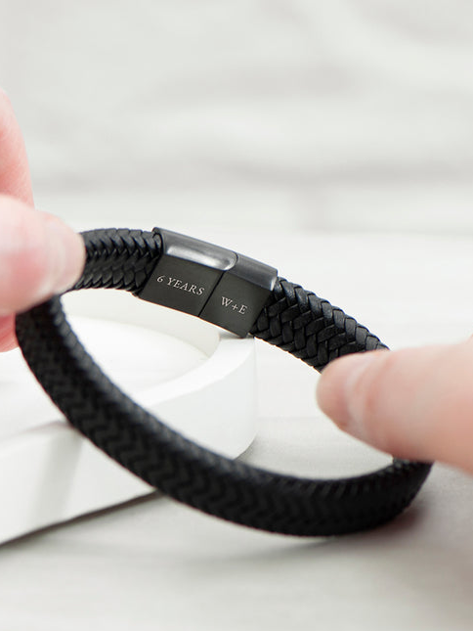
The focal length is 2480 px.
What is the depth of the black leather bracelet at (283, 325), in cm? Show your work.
Endpoints: (55, 296), (408, 507)
Physical size ≈ 6.6 cm
Apparent size = √((408 − 55)² + (507 − 296)²) = 411 px
Distance = focal length × physical size / apparent size = 2480 × 6.6 / 411 = 39.8 cm
